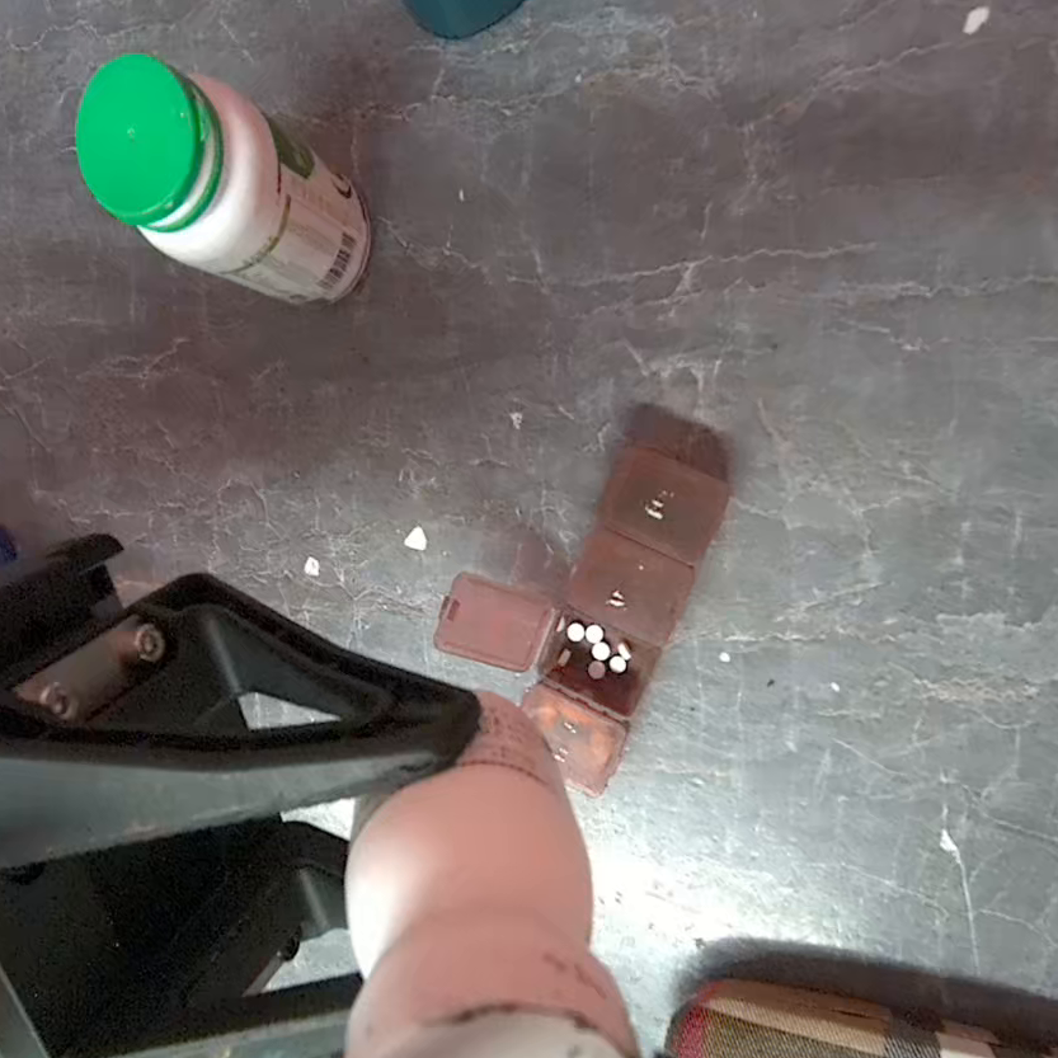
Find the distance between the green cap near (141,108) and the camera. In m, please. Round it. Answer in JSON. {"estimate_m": 0.24}
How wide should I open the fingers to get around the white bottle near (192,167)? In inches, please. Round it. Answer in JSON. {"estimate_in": 2}
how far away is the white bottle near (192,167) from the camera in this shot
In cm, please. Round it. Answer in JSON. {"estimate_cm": 24}
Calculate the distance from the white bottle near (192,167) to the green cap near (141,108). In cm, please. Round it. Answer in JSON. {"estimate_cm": 2}
